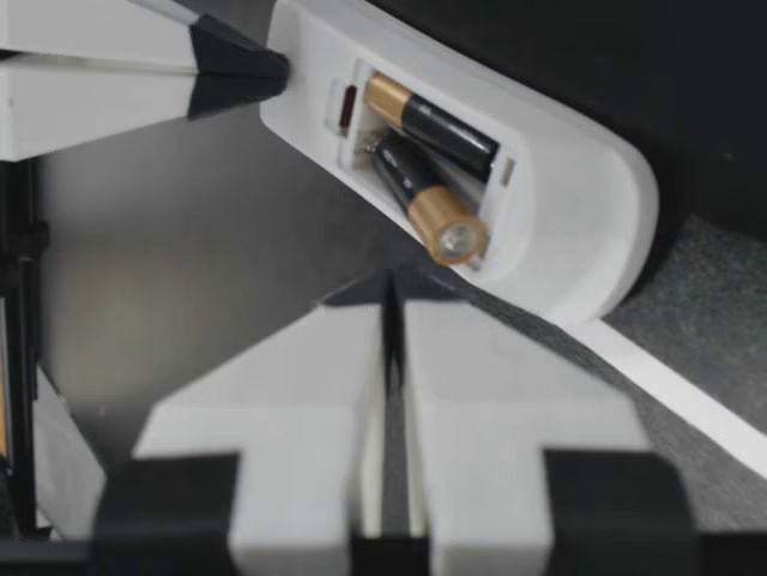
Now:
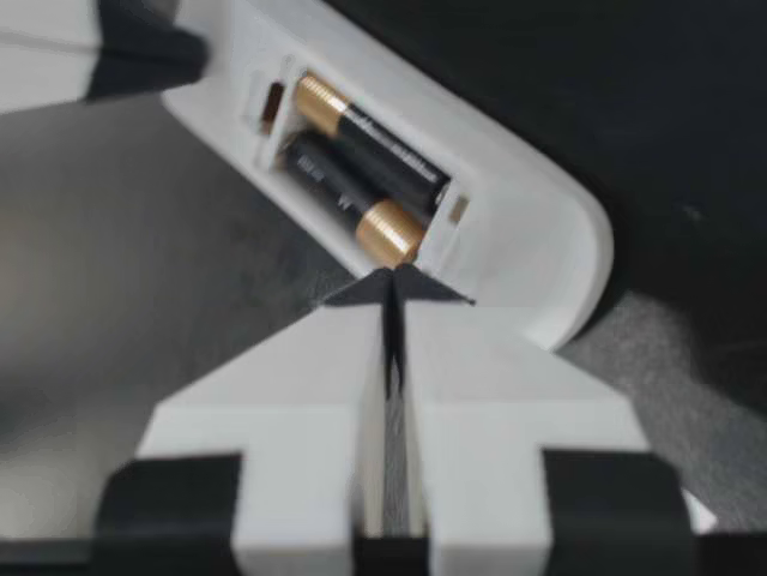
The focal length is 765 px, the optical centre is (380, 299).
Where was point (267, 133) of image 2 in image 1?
[345, 133]
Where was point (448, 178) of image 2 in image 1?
[498, 146]
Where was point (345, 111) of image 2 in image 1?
[408, 101]
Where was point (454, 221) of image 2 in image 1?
[505, 185]
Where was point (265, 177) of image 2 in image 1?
[348, 174]
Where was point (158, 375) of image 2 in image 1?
hidden
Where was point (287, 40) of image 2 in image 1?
[355, 46]
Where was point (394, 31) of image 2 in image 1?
[453, 30]
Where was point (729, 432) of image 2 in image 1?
out of view
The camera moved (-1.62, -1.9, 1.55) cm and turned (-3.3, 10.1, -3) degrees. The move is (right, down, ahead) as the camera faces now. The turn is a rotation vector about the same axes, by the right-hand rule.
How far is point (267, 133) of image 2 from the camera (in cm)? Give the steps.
Match in image 1: (345, 133)
Lens distortion: small
Corrected for the turn = (345, 133) rotated by (3.3, -10.1, 3) degrees = (216, 76)
Parallax in y = 76 - 133 = -57 px
Pixels from centre = 76 - 299 = -223 px
Depth = (focal length · move down - pixels from centre · move ahead) / parallax = (765 · (-1.9) - (-223) · 1.55) / (-57) = (-1453.5 - (-345.65)) / (-57) = -1107.85 / (-57) = 19.4 cm
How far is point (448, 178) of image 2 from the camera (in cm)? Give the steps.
Match in image 1: (498, 146)
Lens distortion: small
Corrected for the turn = (498, 146) rotated by (3.3, -10.1, 3) degrees = (372, 105)
Parallax in x = 372 - 448 = -76 px
Pixels from centre = 372 - 380 = -8 px
Depth = (focal length · move right - pixels from centre · move ahead) / parallax = (765 · (-1.62) - (-8) · 1.55) / (-76) = (-1239.3 - (-12.4)) / (-76) = -1226.9 / (-76) = 16.1 cm
